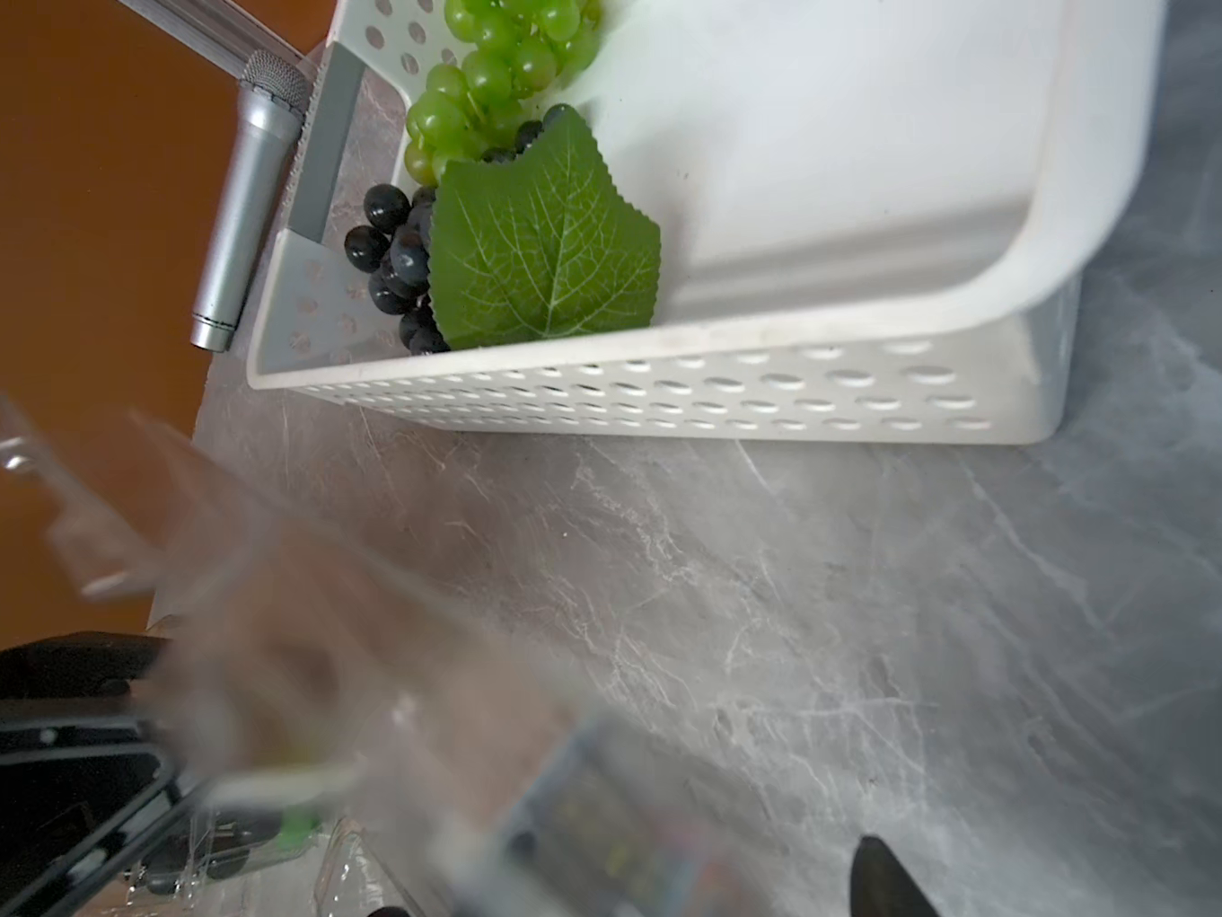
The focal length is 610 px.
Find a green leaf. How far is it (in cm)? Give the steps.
Pixel: (541, 244)
Edge pixels: (431, 240), (644, 215)
Apparent size = √((644 - 431)² + (240 - 215)²) = 214 px
Physical size ≈ 6.7 cm
Depth = focal length · physical size / apparent size = 610 · 6.7 / 214 = 19.1 cm
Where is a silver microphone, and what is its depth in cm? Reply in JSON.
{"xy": [272, 83], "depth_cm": 49.2}
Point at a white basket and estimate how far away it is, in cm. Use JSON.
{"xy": [883, 166], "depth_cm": 18.4}
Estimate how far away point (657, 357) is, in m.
0.116
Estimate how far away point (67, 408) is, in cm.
52.9
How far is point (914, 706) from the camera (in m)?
0.156
